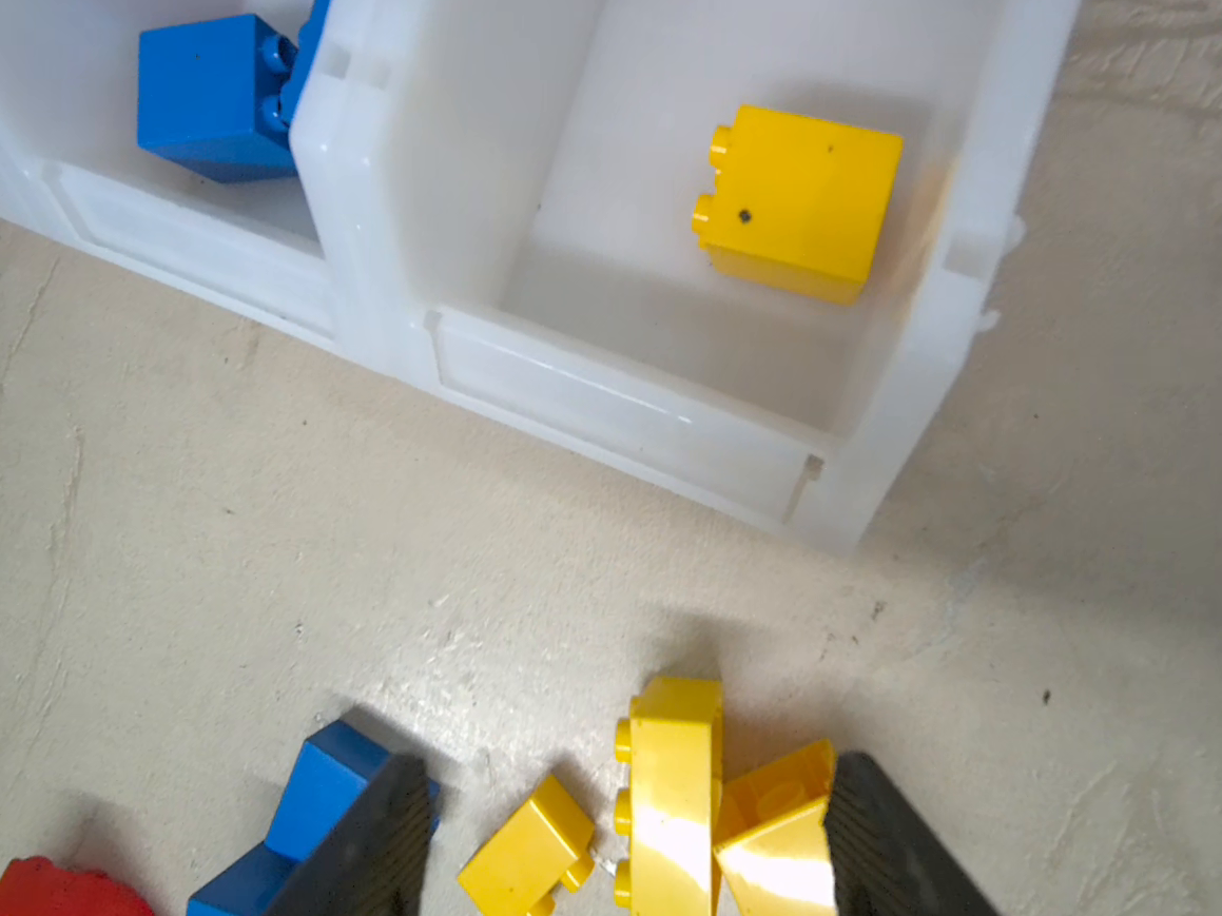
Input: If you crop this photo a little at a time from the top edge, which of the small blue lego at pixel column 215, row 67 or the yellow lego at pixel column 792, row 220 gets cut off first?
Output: The small blue lego.
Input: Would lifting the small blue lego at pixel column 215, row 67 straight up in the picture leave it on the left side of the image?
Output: Yes.
